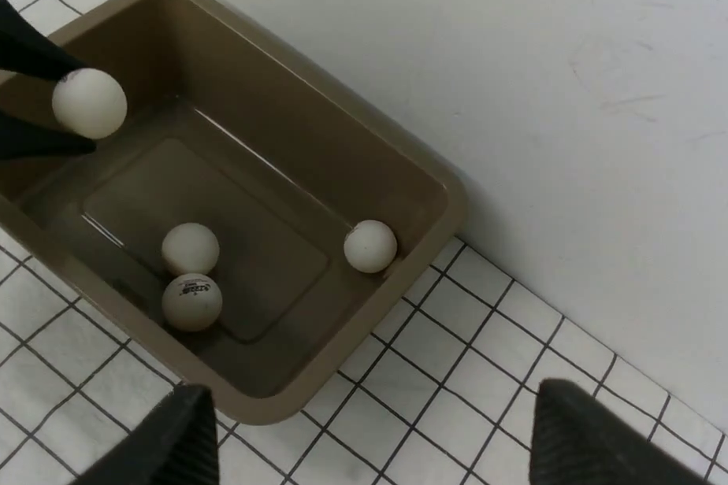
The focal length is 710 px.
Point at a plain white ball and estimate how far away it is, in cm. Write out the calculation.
Location: (87, 98)
Endpoints: (75, 132), (105, 73)
Apparent size = sqrt((105 - 75)^2 + (132 - 73)^2) = 66 px
True size ≈ 4.0 cm
Distance = focal length * true size / apparent size = 710 * 4.0 / 66 = 43.0 cm
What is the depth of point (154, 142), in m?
0.581
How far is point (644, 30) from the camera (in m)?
0.382
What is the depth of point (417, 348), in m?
0.533
